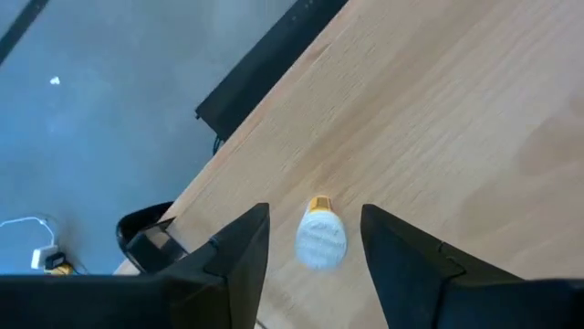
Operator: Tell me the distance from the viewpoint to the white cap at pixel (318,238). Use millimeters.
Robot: 100 millimeters
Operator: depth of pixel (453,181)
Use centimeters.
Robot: 16.3 centimeters
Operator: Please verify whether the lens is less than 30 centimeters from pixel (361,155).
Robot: Yes
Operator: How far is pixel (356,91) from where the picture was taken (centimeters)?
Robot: 16.9 centimeters
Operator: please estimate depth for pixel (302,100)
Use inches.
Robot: 6.8 inches
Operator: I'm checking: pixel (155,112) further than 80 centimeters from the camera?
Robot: Yes
